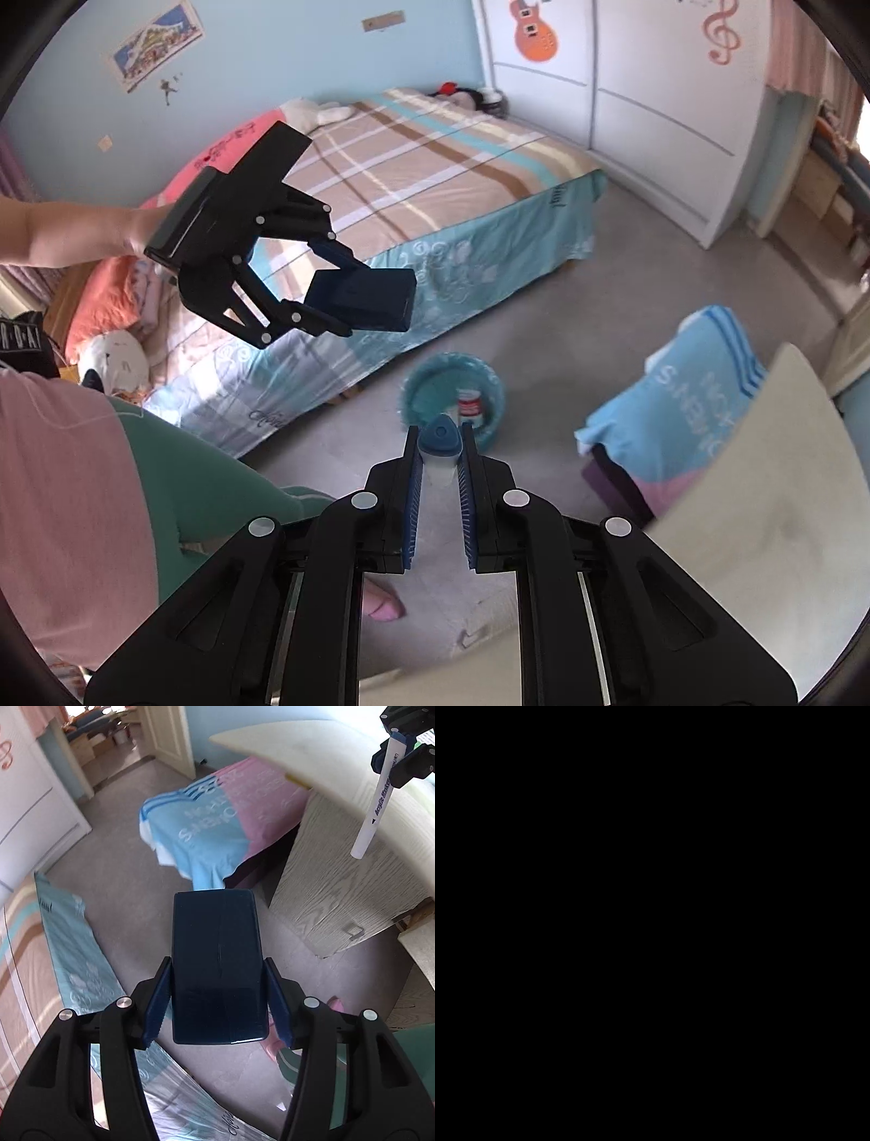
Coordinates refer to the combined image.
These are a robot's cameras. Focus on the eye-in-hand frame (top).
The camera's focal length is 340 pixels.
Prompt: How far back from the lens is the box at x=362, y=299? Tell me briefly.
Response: From where the picture was taken, the box at x=362, y=299 is about 26.7 centimetres away.

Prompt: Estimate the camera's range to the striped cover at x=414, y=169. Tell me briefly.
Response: The striped cover at x=414, y=169 sits 98.8 centimetres from the camera.

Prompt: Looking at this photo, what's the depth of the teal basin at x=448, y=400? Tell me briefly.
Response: The teal basin at x=448, y=400 has a depth from the camera of 92.8 centimetres.

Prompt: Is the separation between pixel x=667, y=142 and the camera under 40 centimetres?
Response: No.

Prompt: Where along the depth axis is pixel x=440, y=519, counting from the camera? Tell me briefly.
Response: Seen from the camera, pixel x=440, y=519 lies at a depth of 88.1 centimetres.

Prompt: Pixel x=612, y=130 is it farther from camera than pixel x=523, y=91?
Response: No.

